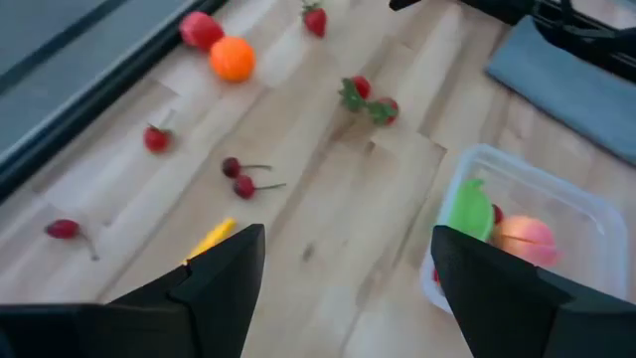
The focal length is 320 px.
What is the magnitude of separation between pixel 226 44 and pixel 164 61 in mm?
87

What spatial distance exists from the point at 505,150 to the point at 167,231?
406mm

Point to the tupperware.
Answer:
(578,221)

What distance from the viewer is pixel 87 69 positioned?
137.2 cm

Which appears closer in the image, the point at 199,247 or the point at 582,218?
the point at 199,247

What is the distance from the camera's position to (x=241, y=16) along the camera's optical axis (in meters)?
0.443

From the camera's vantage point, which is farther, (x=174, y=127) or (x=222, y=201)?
(x=174, y=127)

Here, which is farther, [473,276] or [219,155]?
[219,155]

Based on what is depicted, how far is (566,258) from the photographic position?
35.4 cm

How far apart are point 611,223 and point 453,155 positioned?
163 millimetres

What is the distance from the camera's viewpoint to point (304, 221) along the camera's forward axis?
33.6 centimetres

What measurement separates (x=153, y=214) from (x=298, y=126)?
0.599 feet

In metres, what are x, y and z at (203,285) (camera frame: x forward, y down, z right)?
(0.064, 0.021, -0.024)

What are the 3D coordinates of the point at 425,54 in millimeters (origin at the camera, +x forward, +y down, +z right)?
(459, -184, 151)

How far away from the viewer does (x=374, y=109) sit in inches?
14.95

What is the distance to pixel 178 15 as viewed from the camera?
1.351 ft

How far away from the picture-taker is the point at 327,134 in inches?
15.07

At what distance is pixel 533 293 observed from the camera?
0.063 m
